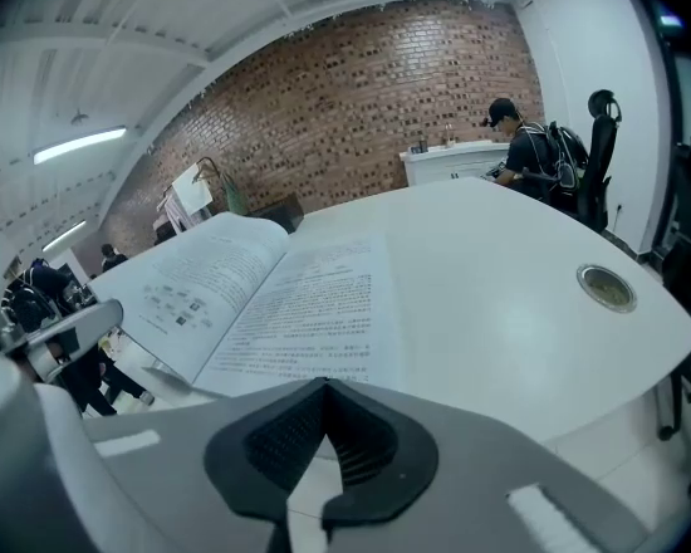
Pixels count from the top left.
Depth to point column 221, row 202, please. Round it.
7 feet
Not the pixel distance, the real one: how far is point column 221, row 202 from point column 167, row 180? Round it.
4 feet
Which object lies further away from the lens, point column 167, row 180 or point column 266, row 122?
point column 167, row 180
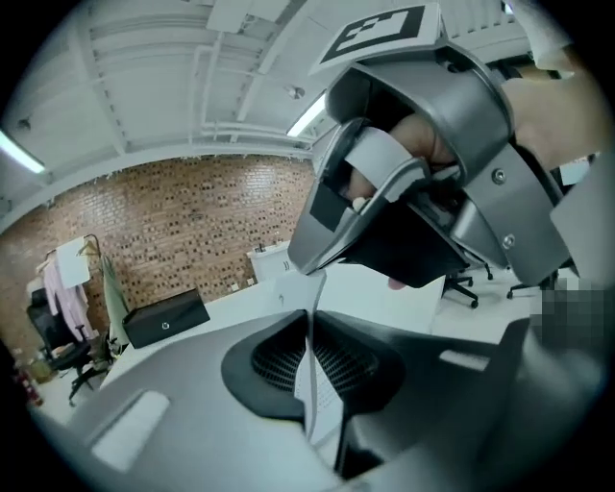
Depth to point column 272, row 128, please. Round it.
6 feet
Not the pixel distance, the real one: how far is point column 222, row 176 from point column 272, row 128? Round it.
4 feet
Which object lies further away from the lens, point column 267, row 197 or point column 222, row 176?
point column 267, row 197
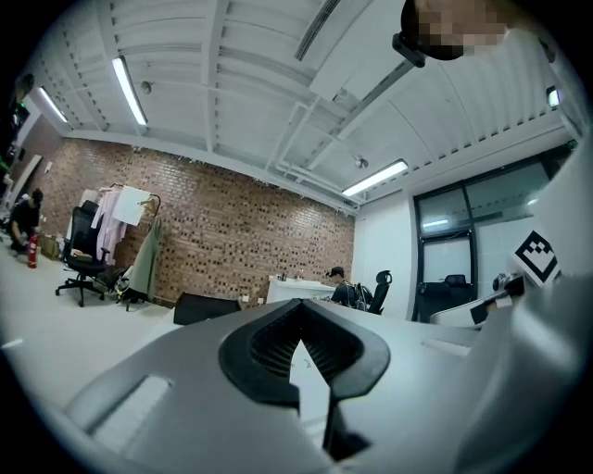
Depth to point column 419, row 230, please. Round it.
7 feet
Not the pixel distance, the real one: how far is point column 297, row 250 from point column 312, row 244? Round it.
1 foot
Which object lies further away from the lens, point column 187, row 170 or point column 330, row 211?
point column 330, row 211
